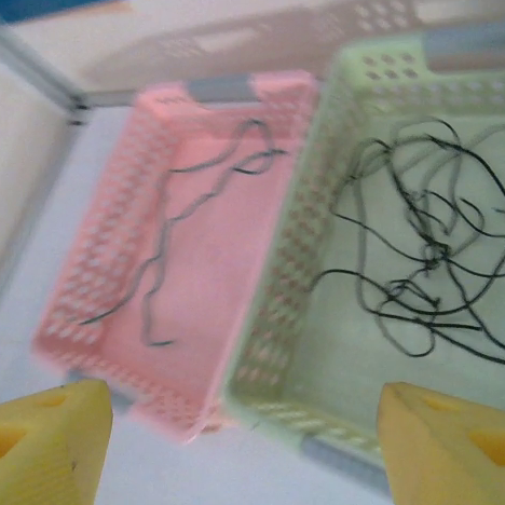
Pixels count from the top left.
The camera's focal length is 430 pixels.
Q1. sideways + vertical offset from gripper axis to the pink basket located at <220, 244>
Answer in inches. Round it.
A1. To line the gripper up with the pink basket located at <220, 244> in its own frame, it should move 1 inch to the left and 4 inches down.

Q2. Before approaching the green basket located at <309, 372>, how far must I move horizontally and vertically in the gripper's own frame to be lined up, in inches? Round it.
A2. The gripper should go 2 inches to the right and 7 inches down.

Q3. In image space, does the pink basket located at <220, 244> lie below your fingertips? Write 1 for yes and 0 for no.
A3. 0.

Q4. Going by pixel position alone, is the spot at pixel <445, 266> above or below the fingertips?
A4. The spot at pixel <445, 266> appears above the fingertips in the photo.

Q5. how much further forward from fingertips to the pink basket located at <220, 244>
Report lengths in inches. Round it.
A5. Approximately 12 inches.

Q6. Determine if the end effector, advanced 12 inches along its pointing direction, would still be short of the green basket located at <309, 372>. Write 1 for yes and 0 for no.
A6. 0

